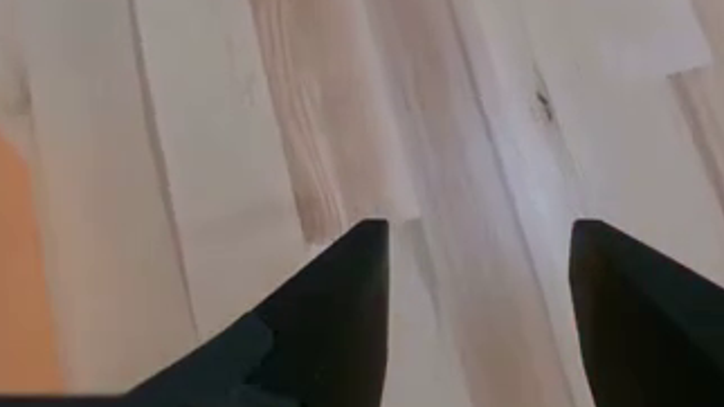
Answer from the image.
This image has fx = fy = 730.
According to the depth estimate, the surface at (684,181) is 27.0 cm from the camera.
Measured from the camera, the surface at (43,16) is 28.5 cm away.
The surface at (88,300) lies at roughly 26.6 cm from the camera.
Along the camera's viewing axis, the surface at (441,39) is 28.1 cm out.
